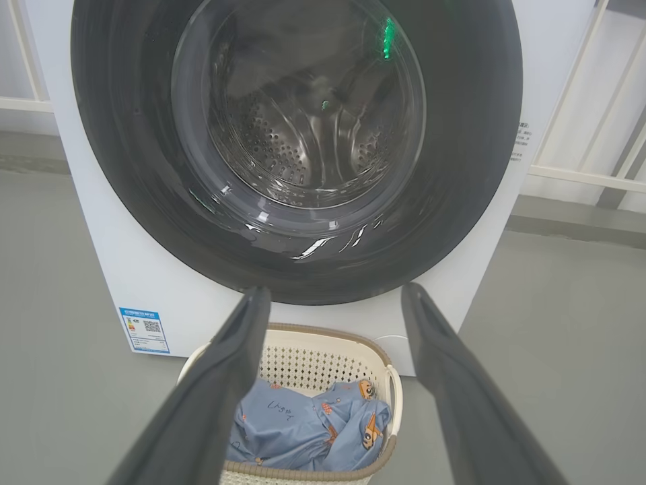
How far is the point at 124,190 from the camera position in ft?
1.308

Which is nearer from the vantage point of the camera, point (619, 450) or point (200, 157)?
point (200, 157)

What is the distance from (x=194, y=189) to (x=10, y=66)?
3.901 ft

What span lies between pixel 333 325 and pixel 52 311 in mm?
581

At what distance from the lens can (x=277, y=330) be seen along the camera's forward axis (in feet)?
1.763

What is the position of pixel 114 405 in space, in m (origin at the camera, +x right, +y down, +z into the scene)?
(-0.326, 0.257, 0.544)

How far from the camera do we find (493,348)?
70.2cm

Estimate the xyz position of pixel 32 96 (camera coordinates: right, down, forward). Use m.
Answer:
(-0.974, -0.490, 1.141)

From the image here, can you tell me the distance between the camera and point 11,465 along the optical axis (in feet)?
1.508

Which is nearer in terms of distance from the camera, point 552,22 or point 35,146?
point 552,22

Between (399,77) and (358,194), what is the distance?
0.154 m

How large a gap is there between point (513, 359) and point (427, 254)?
0.443 metres

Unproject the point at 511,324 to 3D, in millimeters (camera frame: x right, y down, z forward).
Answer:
(452, 198, 771)

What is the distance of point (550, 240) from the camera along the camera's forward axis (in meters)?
1.165

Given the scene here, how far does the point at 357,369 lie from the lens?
1.789ft

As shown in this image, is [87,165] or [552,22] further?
[87,165]

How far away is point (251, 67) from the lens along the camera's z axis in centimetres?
39.3

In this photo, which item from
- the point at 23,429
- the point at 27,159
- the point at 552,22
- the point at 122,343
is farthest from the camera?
the point at 27,159

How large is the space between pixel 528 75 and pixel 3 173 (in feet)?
5.225

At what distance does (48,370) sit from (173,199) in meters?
0.428

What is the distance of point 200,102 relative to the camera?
40.0 centimetres

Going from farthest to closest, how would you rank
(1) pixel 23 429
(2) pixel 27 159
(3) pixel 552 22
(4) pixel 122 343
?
1. (2) pixel 27 159
2. (4) pixel 122 343
3. (1) pixel 23 429
4. (3) pixel 552 22

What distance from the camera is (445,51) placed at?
30.9cm
